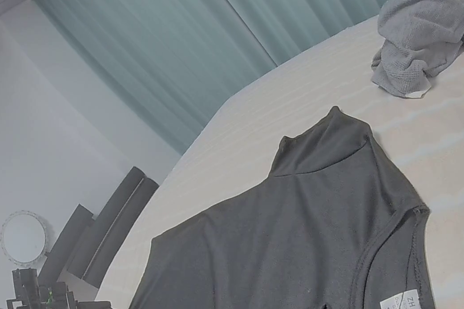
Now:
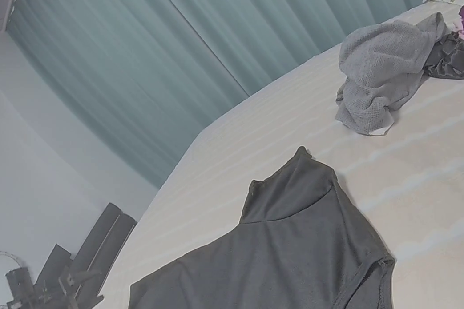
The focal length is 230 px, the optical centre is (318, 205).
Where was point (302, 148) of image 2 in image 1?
[336, 108]
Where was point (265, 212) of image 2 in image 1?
[295, 166]
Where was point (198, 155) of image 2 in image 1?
[226, 120]
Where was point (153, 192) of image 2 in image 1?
[178, 156]
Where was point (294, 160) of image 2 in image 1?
[327, 118]
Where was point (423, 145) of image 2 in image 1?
[461, 108]
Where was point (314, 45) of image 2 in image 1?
[348, 17]
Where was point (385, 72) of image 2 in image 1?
[425, 37]
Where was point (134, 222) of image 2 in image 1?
[157, 185]
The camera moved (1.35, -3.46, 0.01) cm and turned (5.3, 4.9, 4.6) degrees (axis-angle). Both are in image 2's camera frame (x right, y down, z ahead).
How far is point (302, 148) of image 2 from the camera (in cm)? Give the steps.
Match in image 1: (336, 108)
Lens distortion: too large to triangulate
Depth ~ 40.4 cm
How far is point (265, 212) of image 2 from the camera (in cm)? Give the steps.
Match in image 1: (295, 166)
Lens distortion: small
With the camera's turn undone = (295, 166) rotated by (-5.3, -4.9, -4.6) degrees = (273, 190)
Disparity in y = 190 - 212 = -22 px
Pixels from centre = 190 - 205 = -15 px
Depth = (focal length * move down - pixels from centre * move ahead) / disparity = (230 * (-3.46) - (-15) * 0.01) / (-22) = (-795.8 - (-0.15)) / (-22) = -795.65 / (-22) = 36.2 cm
